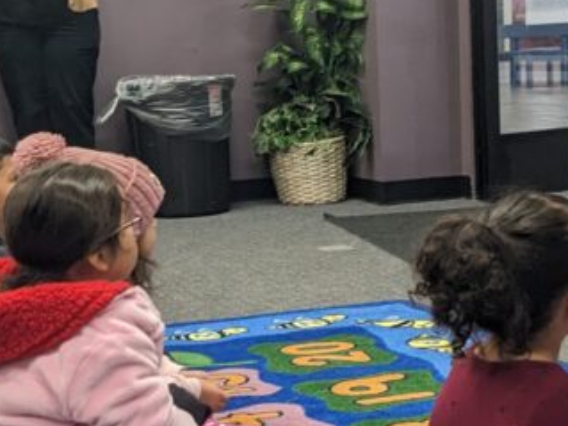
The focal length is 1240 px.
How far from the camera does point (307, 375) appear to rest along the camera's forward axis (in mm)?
2708

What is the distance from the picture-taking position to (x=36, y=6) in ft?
16.3

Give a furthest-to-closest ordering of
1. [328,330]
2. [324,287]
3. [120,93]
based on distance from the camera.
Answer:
[120,93] > [324,287] > [328,330]

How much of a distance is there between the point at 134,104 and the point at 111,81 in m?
0.26

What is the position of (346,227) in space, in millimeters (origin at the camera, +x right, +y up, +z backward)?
(237, -54, -4803)

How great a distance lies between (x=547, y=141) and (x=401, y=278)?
6.00ft

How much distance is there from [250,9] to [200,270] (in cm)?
190

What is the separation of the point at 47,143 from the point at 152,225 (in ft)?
1.58

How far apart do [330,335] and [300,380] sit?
0.40 m

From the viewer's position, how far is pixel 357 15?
5300 mm

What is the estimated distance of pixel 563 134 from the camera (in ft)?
17.5

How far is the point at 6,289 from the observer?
5.54 feet

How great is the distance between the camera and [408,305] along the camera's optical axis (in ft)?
10.9

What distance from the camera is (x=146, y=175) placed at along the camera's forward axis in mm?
2270

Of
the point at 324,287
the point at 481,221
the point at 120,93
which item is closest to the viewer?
the point at 481,221

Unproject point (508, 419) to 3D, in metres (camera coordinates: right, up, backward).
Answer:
(0.26, -0.24, -1.44)

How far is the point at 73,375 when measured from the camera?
1.61 metres

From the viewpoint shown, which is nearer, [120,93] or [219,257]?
[219,257]

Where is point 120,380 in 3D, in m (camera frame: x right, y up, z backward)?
(-0.21, -0.22, -1.62)

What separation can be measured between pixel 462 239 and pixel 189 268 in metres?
2.70

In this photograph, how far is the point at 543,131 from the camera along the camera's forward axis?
5.31 metres

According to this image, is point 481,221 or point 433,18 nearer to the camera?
point 481,221
